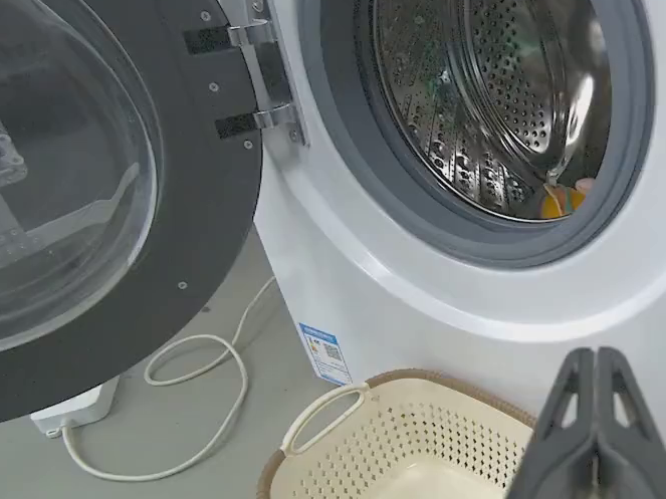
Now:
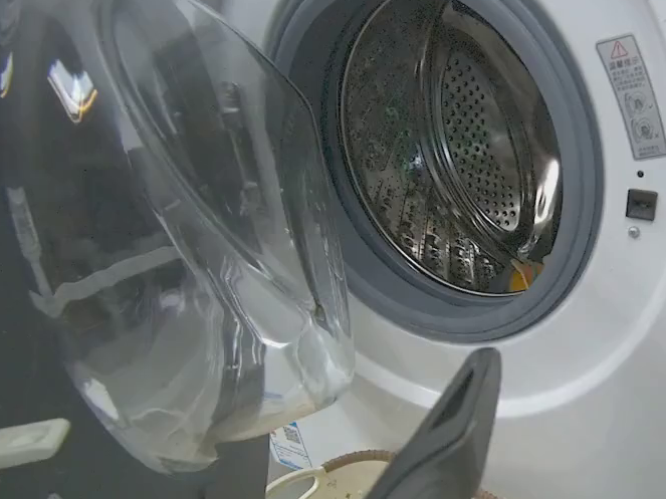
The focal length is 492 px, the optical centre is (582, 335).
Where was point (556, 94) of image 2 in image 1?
[609, 9]
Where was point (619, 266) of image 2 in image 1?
[664, 196]
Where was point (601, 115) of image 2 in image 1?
[656, 34]
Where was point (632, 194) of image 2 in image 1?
out of view
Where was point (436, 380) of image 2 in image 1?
[473, 304]
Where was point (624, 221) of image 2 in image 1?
out of view
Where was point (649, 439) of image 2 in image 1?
out of view
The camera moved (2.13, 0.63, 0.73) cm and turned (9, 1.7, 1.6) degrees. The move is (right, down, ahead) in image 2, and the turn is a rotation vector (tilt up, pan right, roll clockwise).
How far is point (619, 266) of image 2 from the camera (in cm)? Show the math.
Same point in image 1: (664, 196)
Lens distortion: small
Corrected for the turn = (664, 196) rotated by (-9, -1.7, -1.6) degrees = (644, 275)
Disparity in x = 644 - 619 = 25 px
Pixels from centre = 644 - 582 = 62 px
Depth = (focal length · move right - pixels from centre · move ahead) / disparity = (492 · 2.13 - 62 · 0.73) / 25 = (1047.96 - 45.26) / 25 = 1002.7 / 25 = 40.1 cm
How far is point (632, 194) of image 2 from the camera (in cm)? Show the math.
Same point in image 1: out of view, so can't triangulate
Estimated depth ≈ 37.0 cm
